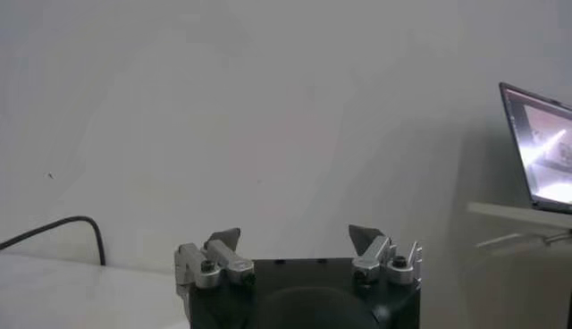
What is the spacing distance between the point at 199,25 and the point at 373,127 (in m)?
0.370

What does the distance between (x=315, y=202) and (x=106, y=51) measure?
440mm

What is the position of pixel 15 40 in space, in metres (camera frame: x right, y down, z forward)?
(-0.417, -0.194, 0.450)

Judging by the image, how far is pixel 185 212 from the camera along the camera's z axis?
515 millimetres

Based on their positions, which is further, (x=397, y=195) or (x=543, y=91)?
(x=543, y=91)

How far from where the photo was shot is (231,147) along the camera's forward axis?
0.528 metres

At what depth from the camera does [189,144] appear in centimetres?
51.3

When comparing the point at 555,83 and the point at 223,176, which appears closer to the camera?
the point at 223,176

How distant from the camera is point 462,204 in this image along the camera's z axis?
2.088ft

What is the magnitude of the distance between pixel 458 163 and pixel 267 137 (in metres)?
0.417

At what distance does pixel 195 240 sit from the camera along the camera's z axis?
0.520m

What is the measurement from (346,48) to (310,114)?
149 mm

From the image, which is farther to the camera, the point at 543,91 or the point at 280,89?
the point at 543,91

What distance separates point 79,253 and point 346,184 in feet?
1.565

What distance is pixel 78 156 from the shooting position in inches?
18.81

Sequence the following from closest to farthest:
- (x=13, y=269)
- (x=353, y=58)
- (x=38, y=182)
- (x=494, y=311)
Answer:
(x=13, y=269) → (x=38, y=182) → (x=353, y=58) → (x=494, y=311)

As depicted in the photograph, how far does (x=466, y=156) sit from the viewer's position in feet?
2.104

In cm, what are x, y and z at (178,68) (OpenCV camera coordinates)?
(-18.9, -17.0, 50.3)

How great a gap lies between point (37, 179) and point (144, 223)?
176mm

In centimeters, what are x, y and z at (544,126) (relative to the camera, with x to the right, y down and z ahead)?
(52.4, -8.5, 60.2)

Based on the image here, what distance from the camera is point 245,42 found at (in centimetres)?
52.7

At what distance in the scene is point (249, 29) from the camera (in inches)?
20.77

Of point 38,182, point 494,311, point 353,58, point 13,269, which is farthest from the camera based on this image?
point 494,311
